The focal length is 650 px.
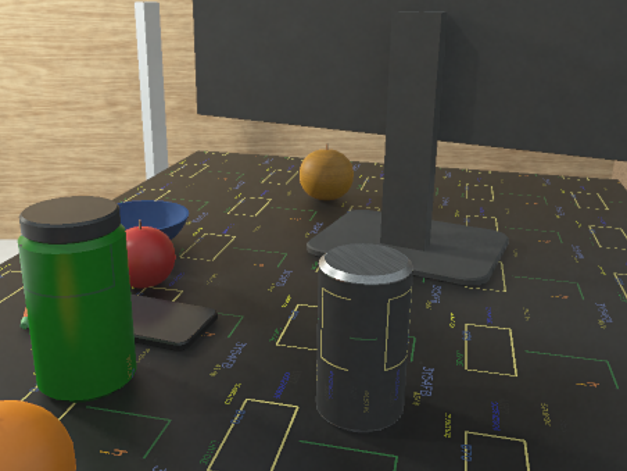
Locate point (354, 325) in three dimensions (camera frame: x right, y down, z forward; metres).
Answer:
(0.027, 0.060, 0.436)

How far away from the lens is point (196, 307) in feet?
2.060

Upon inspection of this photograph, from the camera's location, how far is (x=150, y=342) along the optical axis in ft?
1.881

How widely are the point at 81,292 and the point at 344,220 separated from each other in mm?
459

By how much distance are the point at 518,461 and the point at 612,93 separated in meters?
0.397

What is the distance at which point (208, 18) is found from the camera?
0.825 meters

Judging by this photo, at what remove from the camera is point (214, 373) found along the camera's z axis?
538 mm

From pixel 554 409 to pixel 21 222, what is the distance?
0.415 metres

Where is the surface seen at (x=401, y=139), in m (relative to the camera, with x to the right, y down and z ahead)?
(0.101, -0.110, 0.736)

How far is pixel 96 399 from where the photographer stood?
50.0cm

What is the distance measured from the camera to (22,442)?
1.143ft

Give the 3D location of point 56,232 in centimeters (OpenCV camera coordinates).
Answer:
(-17.7, -0.2, 44.6)

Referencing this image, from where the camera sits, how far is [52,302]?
0.461m

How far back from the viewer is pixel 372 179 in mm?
1091

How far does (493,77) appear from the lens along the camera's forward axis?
69.6 centimetres
